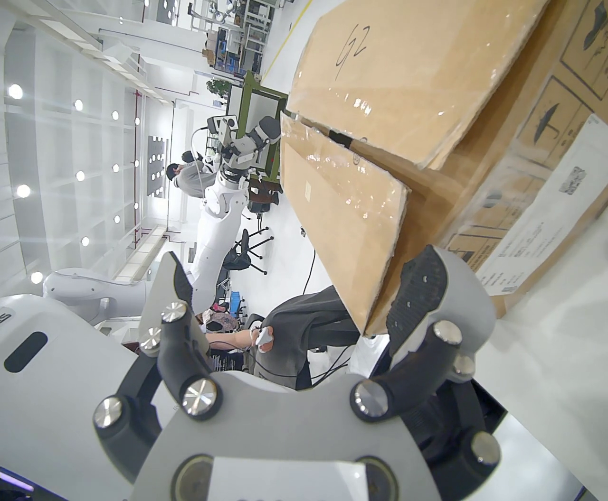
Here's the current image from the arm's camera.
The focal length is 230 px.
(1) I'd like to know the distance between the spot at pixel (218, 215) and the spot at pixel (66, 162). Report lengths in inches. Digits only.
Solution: 224.1
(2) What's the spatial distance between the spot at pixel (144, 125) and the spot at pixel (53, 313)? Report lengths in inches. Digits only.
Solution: 283.1
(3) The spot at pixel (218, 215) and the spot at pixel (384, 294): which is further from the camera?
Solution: spot at pixel (218, 215)
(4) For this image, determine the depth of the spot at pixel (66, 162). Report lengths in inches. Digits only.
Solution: 160.6
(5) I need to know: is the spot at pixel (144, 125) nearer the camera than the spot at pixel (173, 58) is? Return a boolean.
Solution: false
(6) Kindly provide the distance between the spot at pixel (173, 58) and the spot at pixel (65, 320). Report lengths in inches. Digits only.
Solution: 247.0
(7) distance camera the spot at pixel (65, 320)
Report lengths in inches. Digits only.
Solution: 13.2
